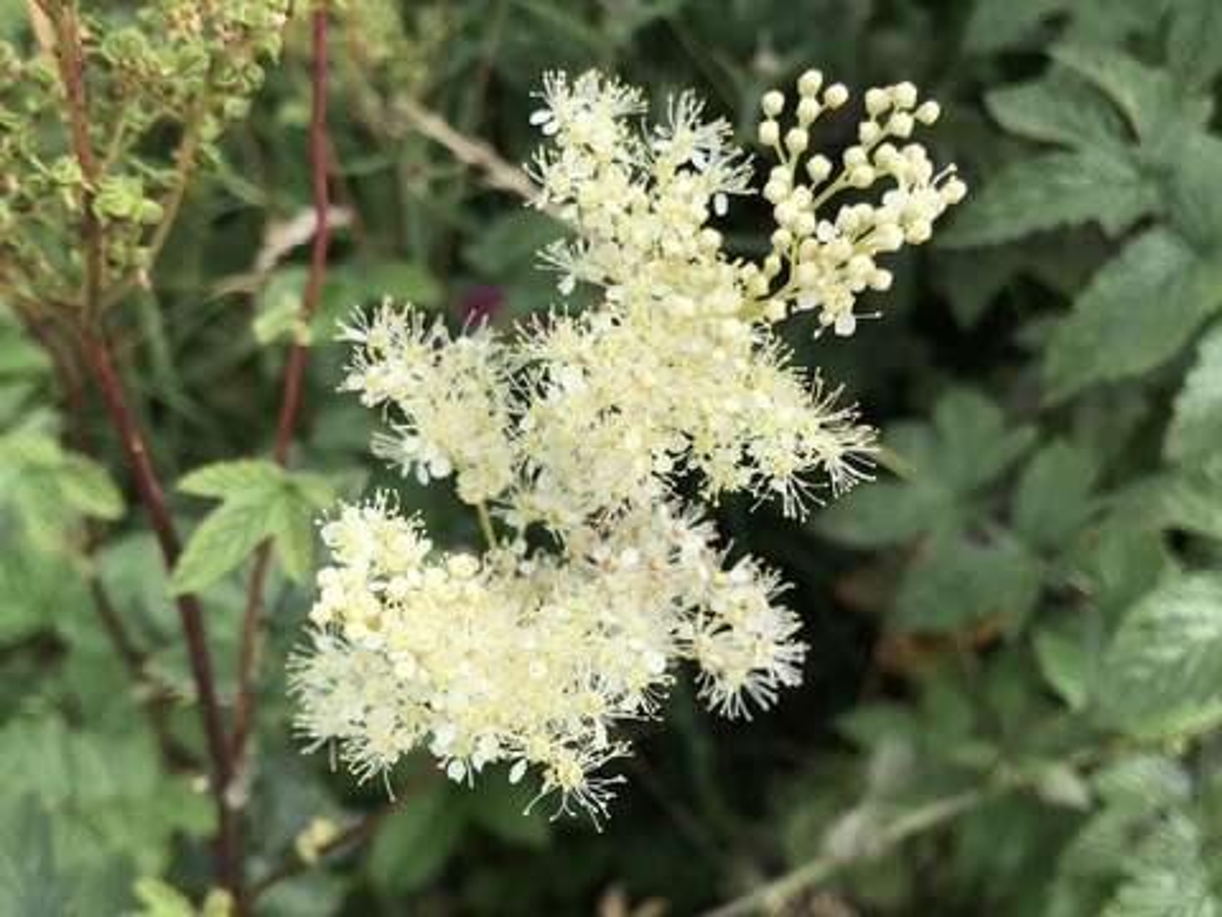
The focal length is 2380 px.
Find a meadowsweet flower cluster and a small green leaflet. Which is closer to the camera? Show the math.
Meadowsweet flower cluster: at (604, 452), depth ≈ 29.0 cm
Small green leaflet: at (250, 518), depth ≈ 33.6 cm
Compare the depths: 29.0 < 33.6
Answer: meadowsweet flower cluster
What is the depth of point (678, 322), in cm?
28.5
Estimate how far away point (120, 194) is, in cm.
30.3
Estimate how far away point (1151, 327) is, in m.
0.369
